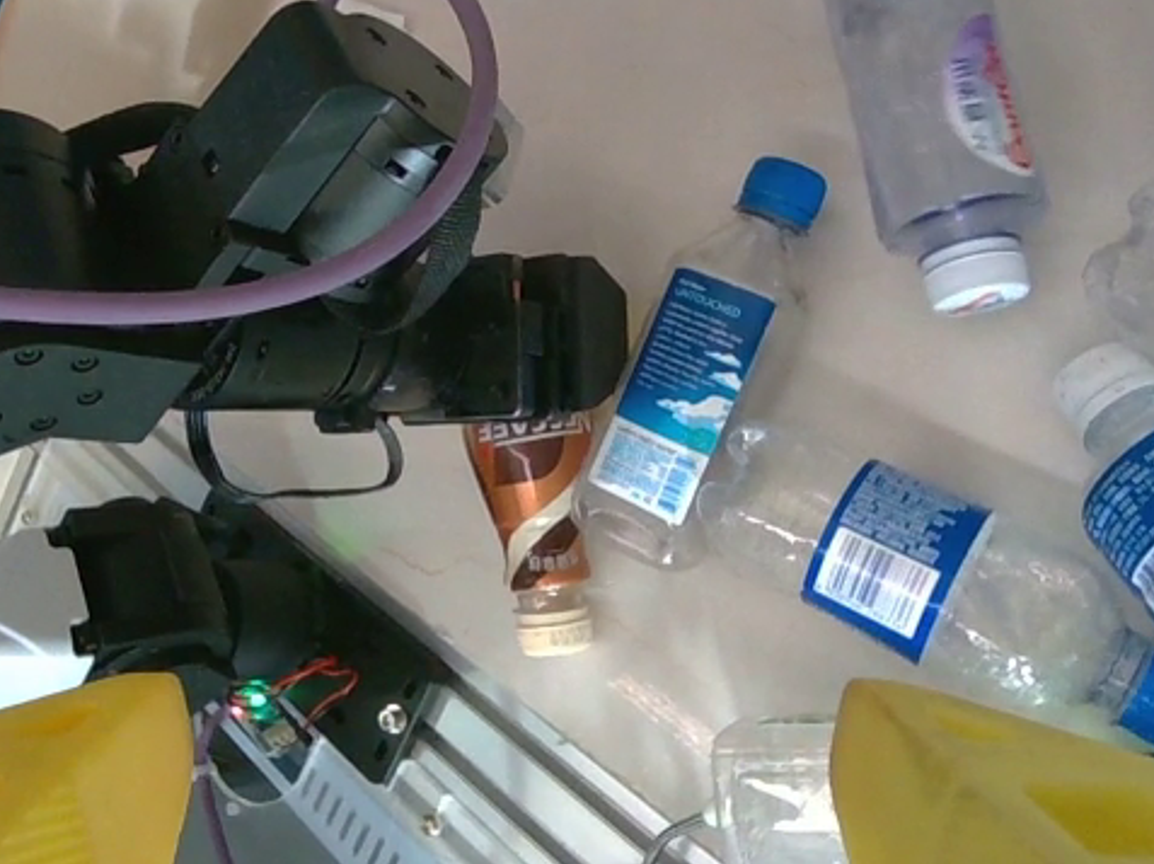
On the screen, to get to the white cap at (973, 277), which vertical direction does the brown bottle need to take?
up
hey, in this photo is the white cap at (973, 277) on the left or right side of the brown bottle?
right
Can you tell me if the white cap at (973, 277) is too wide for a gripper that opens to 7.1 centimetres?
No
